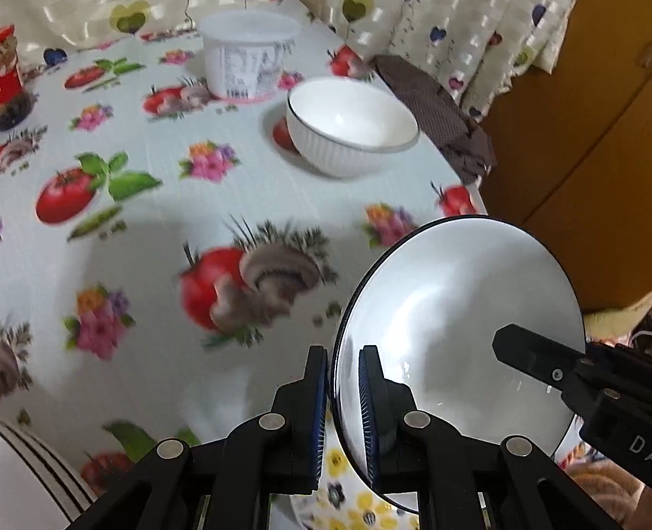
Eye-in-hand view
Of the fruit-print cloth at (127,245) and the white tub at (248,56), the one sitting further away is the white tub.
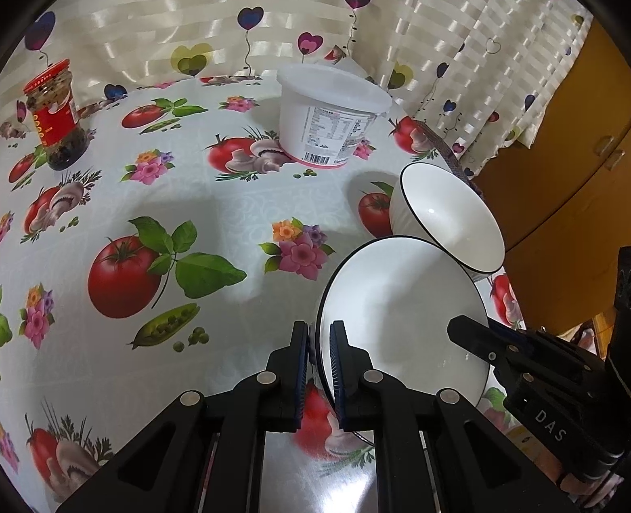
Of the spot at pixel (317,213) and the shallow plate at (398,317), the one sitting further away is the spot at pixel (317,213).
